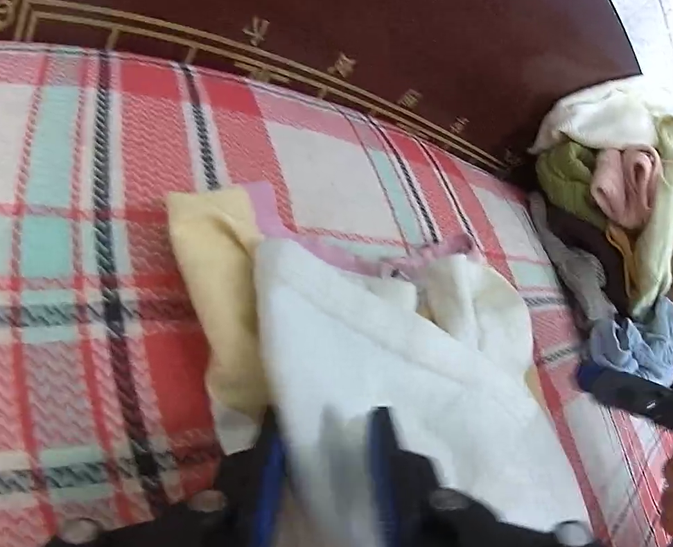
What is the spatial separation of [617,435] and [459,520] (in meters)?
0.364

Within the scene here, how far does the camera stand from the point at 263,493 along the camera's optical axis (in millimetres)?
81

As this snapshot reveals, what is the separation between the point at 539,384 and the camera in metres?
0.262

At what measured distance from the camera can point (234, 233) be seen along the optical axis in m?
0.138

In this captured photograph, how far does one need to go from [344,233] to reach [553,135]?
302 millimetres

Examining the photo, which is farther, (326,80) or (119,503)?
(326,80)

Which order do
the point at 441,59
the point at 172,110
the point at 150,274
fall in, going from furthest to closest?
the point at 441,59 → the point at 172,110 → the point at 150,274

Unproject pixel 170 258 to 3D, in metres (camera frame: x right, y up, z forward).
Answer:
(-0.059, 0.006, 0.144)

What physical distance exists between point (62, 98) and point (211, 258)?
111 mm

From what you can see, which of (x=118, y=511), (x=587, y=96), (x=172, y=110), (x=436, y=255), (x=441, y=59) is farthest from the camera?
(x=587, y=96)

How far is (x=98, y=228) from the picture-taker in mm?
132

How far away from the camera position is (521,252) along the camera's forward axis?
1.138ft

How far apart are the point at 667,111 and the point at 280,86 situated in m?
0.466

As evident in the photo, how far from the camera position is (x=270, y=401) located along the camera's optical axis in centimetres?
12.1

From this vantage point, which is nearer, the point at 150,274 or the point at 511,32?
the point at 150,274

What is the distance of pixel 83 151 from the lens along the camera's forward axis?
144mm

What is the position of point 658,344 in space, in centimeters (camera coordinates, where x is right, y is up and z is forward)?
(33.1, -6.3, 34.1)

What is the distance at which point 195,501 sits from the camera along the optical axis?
7.4cm

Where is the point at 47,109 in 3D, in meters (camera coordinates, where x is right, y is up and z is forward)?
(-0.122, 0.073, 0.142)

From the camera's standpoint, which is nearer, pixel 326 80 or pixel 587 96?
pixel 326 80

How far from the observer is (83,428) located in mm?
96

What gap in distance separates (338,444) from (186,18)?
23.8 centimetres

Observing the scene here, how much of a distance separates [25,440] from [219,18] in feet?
0.781
